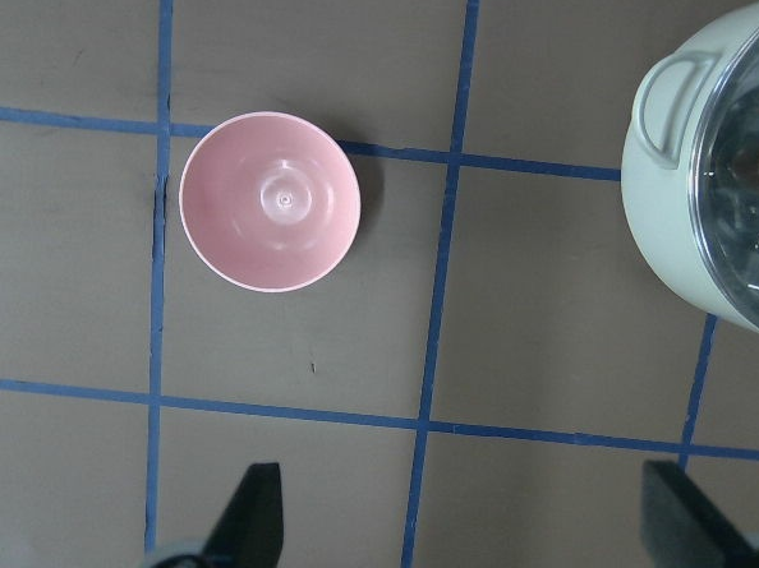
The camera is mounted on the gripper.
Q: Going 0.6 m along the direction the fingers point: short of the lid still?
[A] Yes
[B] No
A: [B]
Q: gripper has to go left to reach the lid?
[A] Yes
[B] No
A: [B]
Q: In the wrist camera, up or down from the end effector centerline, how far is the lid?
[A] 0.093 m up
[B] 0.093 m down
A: [A]
